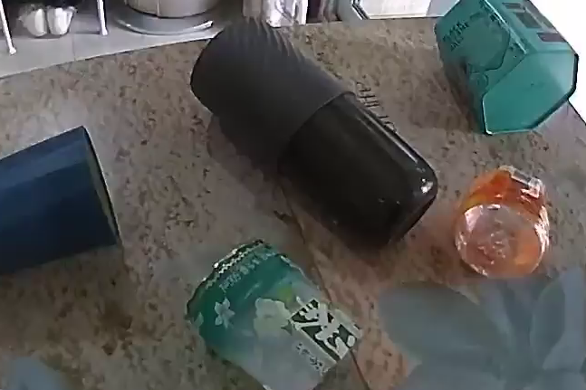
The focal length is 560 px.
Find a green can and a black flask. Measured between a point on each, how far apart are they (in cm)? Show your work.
Green can: at (273, 320), depth ≈ 27.2 cm
Black flask: at (314, 135), depth ≈ 34.0 cm
Difference across the image ≈ 10.8 cm
Depth difference = 34.0 - 27.2 = 6.8 cm
Distance = √(difference across the image² + depth difference²) = √(10.8² + 6.8²) = 12.8 cm
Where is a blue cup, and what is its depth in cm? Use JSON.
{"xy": [20, 216], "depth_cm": 29.3}
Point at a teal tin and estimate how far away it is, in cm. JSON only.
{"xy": [509, 62], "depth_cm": 38.5}
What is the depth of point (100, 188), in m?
0.313
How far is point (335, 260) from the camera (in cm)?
36.8
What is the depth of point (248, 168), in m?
0.403
